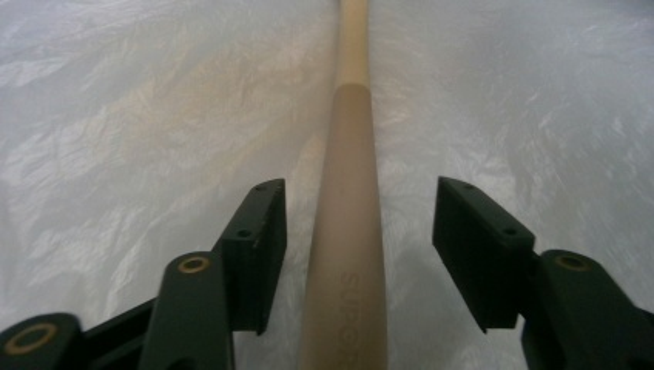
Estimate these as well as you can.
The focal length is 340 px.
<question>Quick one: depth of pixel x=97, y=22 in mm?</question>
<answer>202</answer>
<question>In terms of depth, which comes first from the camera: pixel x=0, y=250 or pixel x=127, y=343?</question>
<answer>pixel x=127, y=343</answer>
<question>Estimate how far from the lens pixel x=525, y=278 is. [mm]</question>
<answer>71</answer>
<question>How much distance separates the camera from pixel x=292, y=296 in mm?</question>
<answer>100</answer>
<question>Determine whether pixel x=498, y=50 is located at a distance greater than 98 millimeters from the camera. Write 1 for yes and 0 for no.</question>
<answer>1</answer>
